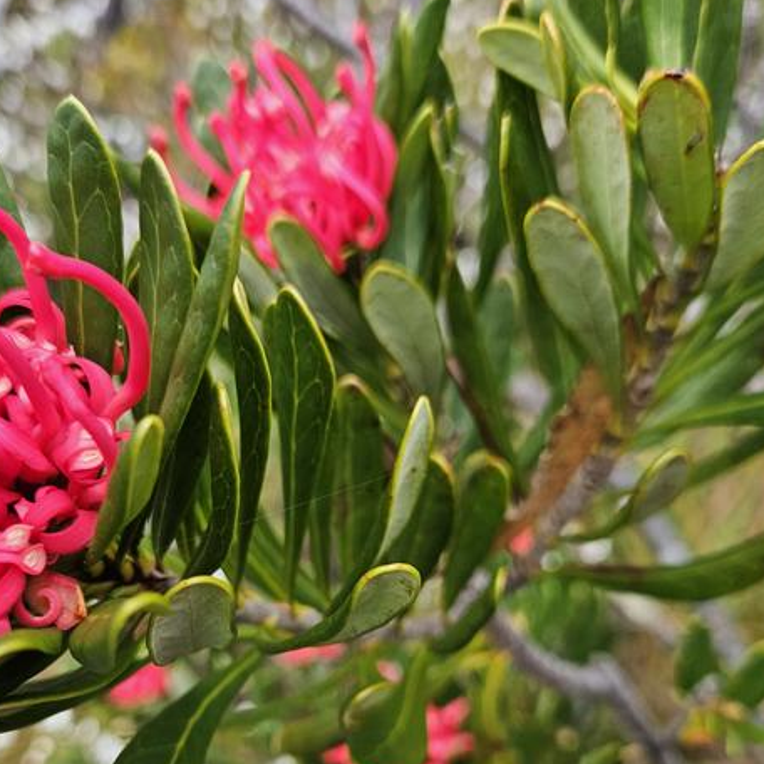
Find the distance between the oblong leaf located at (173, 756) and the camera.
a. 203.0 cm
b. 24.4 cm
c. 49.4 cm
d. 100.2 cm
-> b
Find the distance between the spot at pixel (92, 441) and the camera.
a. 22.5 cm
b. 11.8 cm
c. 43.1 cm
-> a
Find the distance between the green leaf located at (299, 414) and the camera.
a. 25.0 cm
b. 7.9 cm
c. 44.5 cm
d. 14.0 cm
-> a
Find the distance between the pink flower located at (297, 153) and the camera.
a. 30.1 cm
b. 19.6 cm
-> a
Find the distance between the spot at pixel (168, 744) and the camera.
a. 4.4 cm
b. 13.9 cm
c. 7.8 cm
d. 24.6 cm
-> d
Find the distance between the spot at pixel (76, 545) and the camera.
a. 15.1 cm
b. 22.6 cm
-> b
